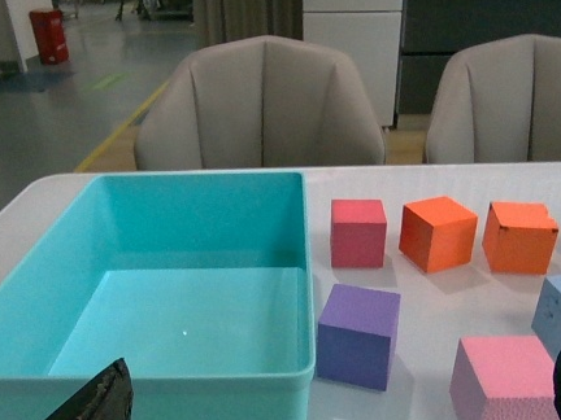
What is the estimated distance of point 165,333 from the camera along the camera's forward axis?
1.631 ft

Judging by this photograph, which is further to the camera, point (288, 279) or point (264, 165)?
point (264, 165)

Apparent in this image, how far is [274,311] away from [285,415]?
0.207 meters

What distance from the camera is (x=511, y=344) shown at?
37.4 centimetres

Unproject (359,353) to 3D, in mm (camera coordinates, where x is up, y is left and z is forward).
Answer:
(-114, -62, 404)

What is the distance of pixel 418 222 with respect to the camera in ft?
1.882

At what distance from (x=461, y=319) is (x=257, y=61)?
733mm

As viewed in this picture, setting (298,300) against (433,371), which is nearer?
(433,371)

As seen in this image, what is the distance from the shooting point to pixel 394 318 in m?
0.407

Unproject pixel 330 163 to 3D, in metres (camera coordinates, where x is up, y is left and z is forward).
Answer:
(0.089, -0.097, 1.022)

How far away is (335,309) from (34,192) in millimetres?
602

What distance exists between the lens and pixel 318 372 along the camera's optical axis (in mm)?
429

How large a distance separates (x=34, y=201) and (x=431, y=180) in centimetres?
61.4

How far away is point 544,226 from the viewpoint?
54.3 cm

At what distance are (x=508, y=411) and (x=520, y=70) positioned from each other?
2.921 feet

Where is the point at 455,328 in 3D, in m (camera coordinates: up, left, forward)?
(-0.115, -0.169, 0.493)

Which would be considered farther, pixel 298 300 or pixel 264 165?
pixel 264 165

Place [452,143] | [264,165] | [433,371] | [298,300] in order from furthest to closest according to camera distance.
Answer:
[264,165]
[452,143]
[298,300]
[433,371]

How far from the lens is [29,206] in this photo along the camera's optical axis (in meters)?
0.774

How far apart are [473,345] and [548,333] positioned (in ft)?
0.409

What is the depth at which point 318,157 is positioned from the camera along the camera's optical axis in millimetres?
1040

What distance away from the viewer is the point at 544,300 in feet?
1.503

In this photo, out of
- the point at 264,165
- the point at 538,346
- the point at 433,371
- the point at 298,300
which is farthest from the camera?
the point at 264,165
